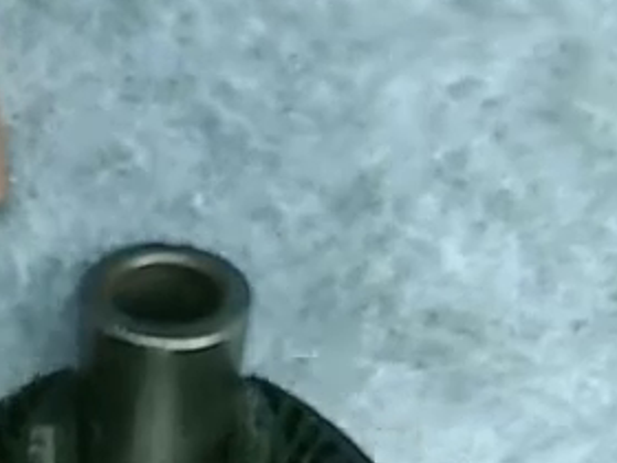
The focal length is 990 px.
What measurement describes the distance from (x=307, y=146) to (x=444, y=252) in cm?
2.0

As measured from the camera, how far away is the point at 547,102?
0.328ft

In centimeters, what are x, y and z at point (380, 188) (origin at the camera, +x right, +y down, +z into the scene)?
(0.7, -0.5, 10.5)

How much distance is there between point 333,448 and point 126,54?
4.7 centimetres

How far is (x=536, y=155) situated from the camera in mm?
103

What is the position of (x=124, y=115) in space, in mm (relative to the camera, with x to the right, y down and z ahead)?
(-19, -12, 99)

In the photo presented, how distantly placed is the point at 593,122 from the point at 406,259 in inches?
0.93

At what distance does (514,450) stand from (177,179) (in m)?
0.056

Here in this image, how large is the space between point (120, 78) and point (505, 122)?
39 millimetres

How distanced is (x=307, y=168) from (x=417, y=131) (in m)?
0.012

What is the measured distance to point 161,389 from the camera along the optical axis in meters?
0.098

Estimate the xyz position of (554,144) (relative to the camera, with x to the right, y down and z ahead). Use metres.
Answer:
(0.024, -0.009, 0.103)

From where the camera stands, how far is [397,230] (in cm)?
10.8

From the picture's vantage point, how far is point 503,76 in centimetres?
9.8

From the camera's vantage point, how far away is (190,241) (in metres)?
0.108

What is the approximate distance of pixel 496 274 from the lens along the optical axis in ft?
0.366

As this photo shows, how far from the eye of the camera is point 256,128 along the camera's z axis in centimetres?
10.1

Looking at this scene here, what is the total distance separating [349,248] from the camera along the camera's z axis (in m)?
0.109
